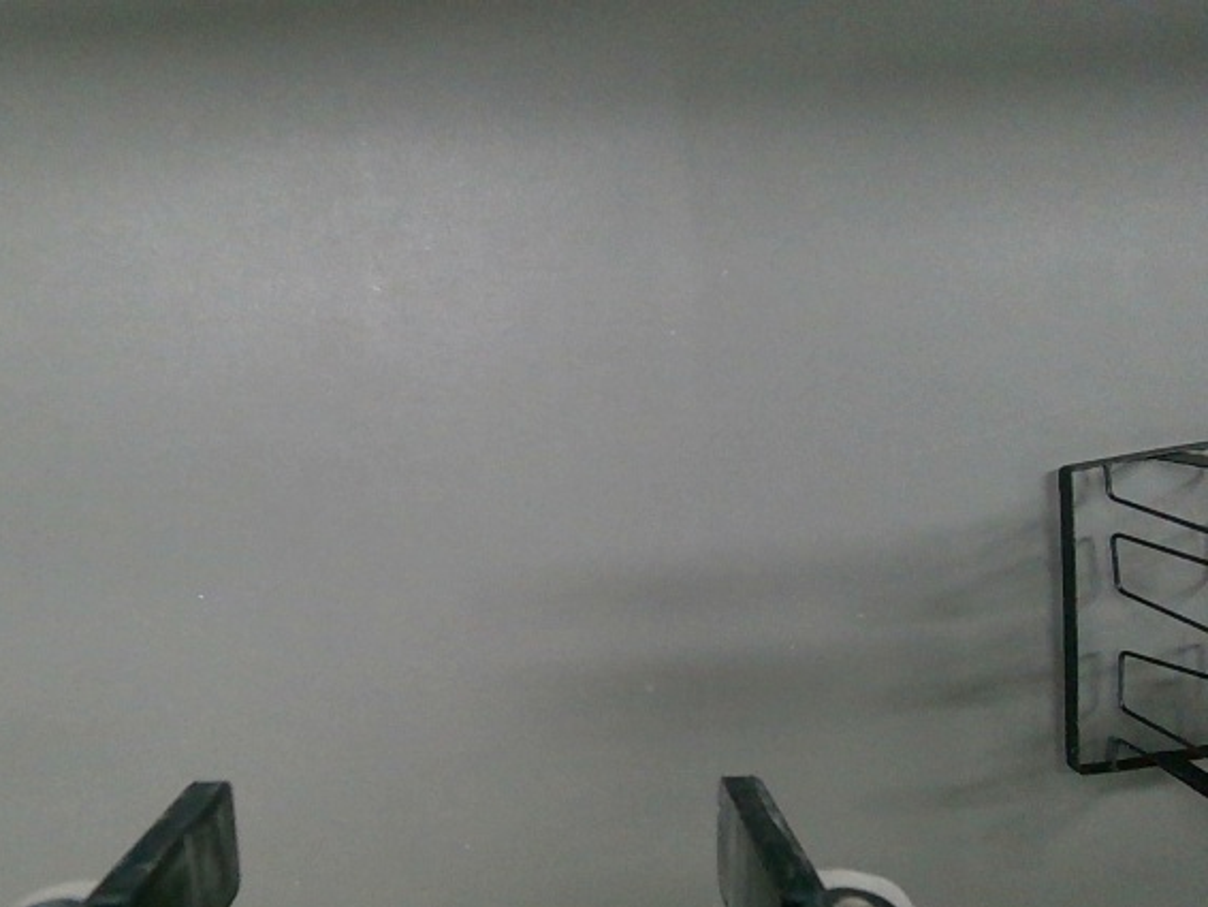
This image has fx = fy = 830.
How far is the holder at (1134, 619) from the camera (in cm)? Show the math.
Actual size ≈ 22.8 cm
Edges: (1129, 455), (1129, 769)
Apparent size = 769 − 455 = 314 px
Distance = focal length × actual size / apparent size = 830 × 22.8 / 314 = 60.3 cm
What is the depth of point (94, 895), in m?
0.11
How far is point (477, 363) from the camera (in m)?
0.56
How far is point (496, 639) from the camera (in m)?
0.59
